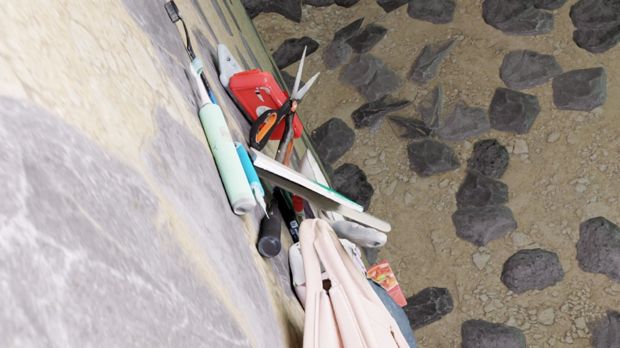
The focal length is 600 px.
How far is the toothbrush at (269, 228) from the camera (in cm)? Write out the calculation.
Opposite edges: (273, 197), (271, 258)
True size across the view: about 7.6 cm
Apparent size = sqrt((273 - 271)^2 + (258 - 197)^2) = 61 px
Distance from the camera = focal length * true size / apparent size = 600 * 7.6 / 61 = 74.8 cm
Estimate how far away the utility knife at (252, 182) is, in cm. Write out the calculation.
Opposite edges: (238, 142), (267, 215)
True size across the view: about 9.2 cm
Apparent size = sqrt((267 - 238)^2 + (215 - 142)^2) = 79 px
Distance from the camera = focal length * true size / apparent size = 600 * 9.2 / 79 = 69.9 cm
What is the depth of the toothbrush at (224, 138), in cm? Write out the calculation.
Opposite edges: (190, 62), (246, 213)
True size across the view: about 18.4 cm
Apparent size = sqrt((246 - 190)^2 + (213 - 62)^2) = 161 px
Distance from the camera = focal length * true size / apparent size = 600 * 18.4 / 161 = 68.6 cm
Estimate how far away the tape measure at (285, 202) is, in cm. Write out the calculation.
Opposite edges: (279, 187), (291, 214)
True size across the view: about 5.0 cm
Apparent size = sqrt((291 - 279)^2 + (214 - 187)^2) = 30 px
Distance from the camera = focal length * true size / apparent size = 600 * 5.0 / 30 = 100.0 cm
